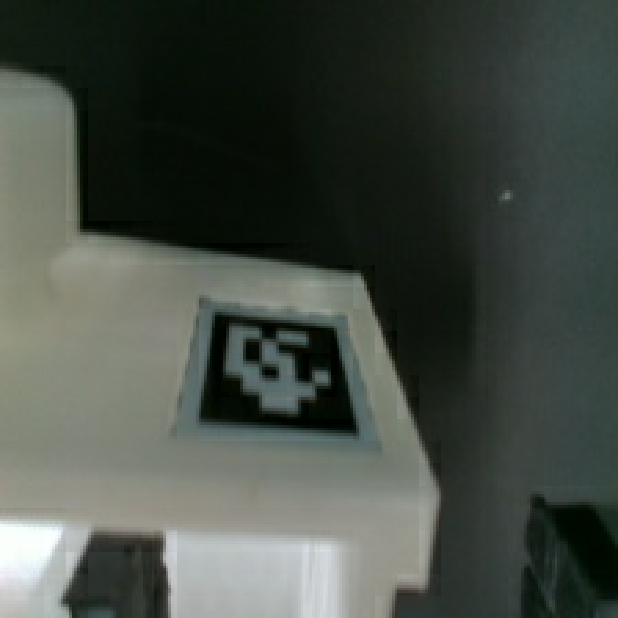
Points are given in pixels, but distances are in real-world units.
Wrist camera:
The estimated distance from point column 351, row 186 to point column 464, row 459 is 4.7cm.
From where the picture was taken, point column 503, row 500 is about 10.6cm away.
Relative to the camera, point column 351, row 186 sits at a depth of 8.7cm.
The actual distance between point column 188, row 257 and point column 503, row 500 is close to 8.0cm.
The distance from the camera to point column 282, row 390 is 6.3cm.
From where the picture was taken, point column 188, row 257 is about 8.6cm away.
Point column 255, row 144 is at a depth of 8.3cm.
